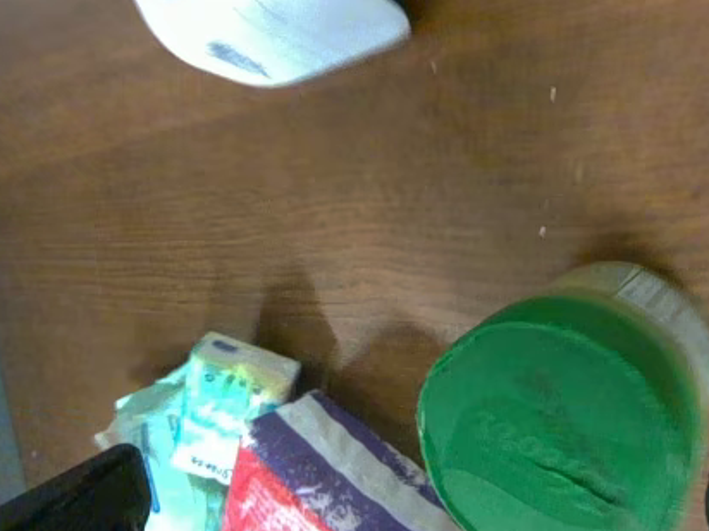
Q: how far pixel (592, 195) from pixel (64, 488)
(Unit: inches)
A: approximately 6.8 in
Q: how far pixel (54, 389) from pixel (625, 61)
(Unit: inches)
A: approximately 18.5 in
Q: how far pixel (694, 356) from pixel (706, 0)
(Unit: inches)
A: approximately 4.3 in
